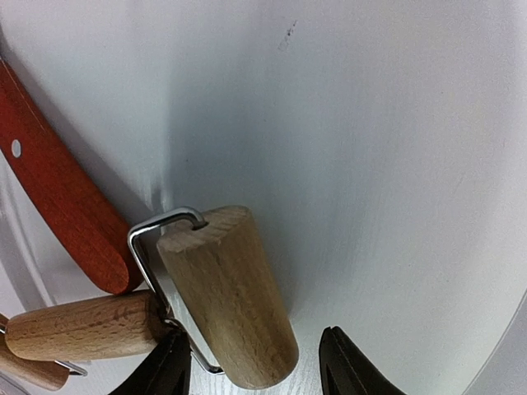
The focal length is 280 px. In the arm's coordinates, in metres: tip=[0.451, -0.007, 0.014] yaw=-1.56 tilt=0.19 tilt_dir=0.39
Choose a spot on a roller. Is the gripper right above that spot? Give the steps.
Roller: pixel (226, 297)
Where the gripper would land: (263, 340)
Offset right in the picture ≈ -0.010 m
Offset up in the picture ≈ 0.027 m
Picture right, in the arm's axes = (cos(yaw), sin(yaw)) = (cos(-1.56), sin(-1.56)) = (0.011, -1.000)
Picture up, in the arm's axes = (-sin(yaw), cos(yaw)) = (1.000, 0.011)
Move = offset right × picture right + offset up × picture up = -0.010 × (0.011, -1.000) + 0.027 × (1.000, 0.011) = (0.027, 0.010) m
New position = tip + move = (0.451, -0.007) + (0.027, 0.010) = (0.478, 0.003) m
Distance to move = √(0.027² + 0.010²) = 0.029 m
Lined up (within 0.02 m)? 0.029 ≥ 0.02, so no
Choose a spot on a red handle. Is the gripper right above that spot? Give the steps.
Red handle: pixel (62, 198)
Where the gripper would land: (263, 340)
Offset right in the picture ≈ -0.072 m
Offset up in the picture ≈ 0.053 m
Picture right, in the arm's axes = (cos(yaw), sin(yaw)) = (cos(-1.56), sin(-1.56)) = (0.011, -1.000)
Picture up, in the arm's axes = (-sin(yaw), cos(yaw)) = (1.000, 0.011)
Move = offset right × picture right + offset up × picture up = -0.072 × (0.011, -1.000) + 0.053 × (1.000, 0.011) = (0.052, 0.073) m
New position = tip + move = (0.451, -0.007) + (0.052, 0.073) = (0.503, 0.066) m
Distance to move = √(0.052² + 0.073²) = 0.090 m
Lined up (within 0.02 m)? 0.090 ≥ 0.02, so no
